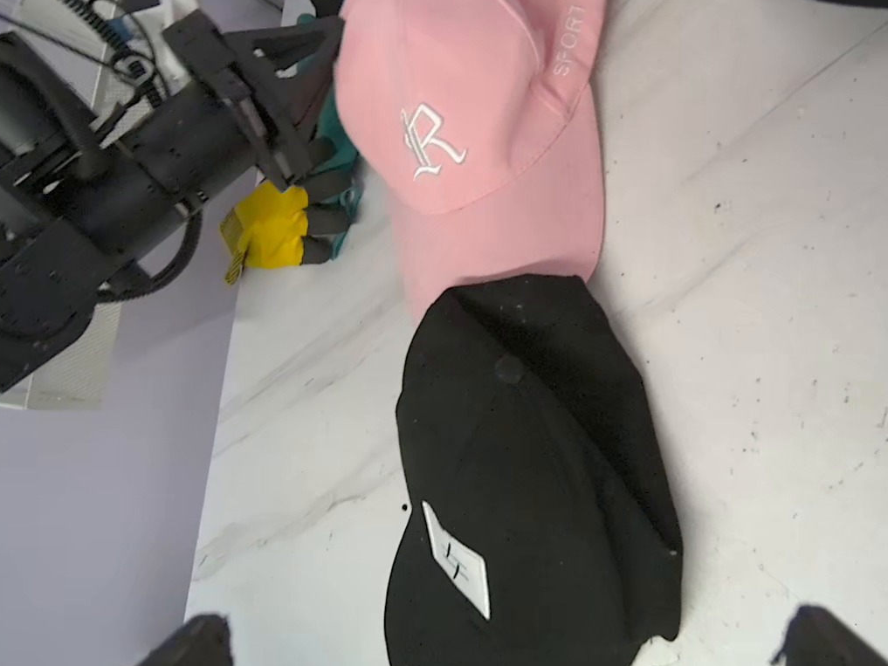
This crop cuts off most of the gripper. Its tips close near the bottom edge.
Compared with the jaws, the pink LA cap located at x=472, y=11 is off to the left.
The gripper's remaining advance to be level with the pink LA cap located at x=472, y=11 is 0.35m.
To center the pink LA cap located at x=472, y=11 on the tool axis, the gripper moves 0.02m left and 0.08m up.
